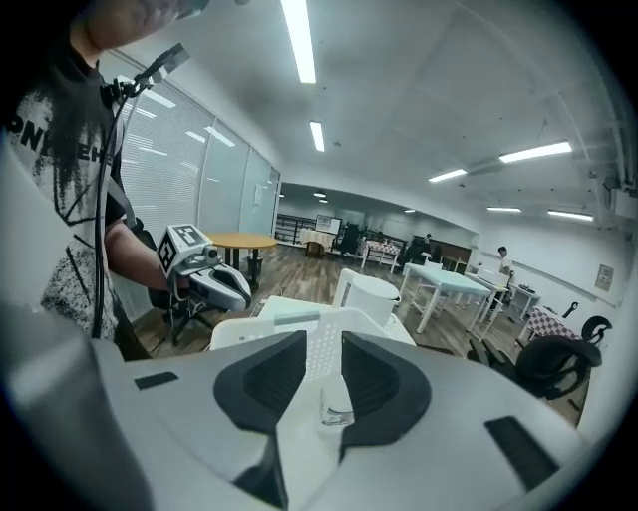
[request] Which would the camera see as farther away: pixel (355, 267) or the basket wall at (254, 330)?
(A) pixel (355, 267)
(B) the basket wall at (254, 330)
[reply] (A) pixel (355, 267)
[request] Answer this for the image: pixel (383, 322) closer to the camera than pixel (280, 243)?
(A) Yes
(B) No
[reply] (A) Yes
[request] Which is farther out, pixel (298, 155) or pixel (351, 122)?
(A) pixel (298, 155)
(B) pixel (351, 122)
[reply] (A) pixel (298, 155)
[request] Find the distance between pixel (454, 304) and the camera.
(A) 1.67 m
(B) 2.71 m
[reply] (B) 2.71 m
[request] Find out if pixel (369, 124) is farther than 1 m from the camera
(A) Yes
(B) No
[reply] (A) Yes
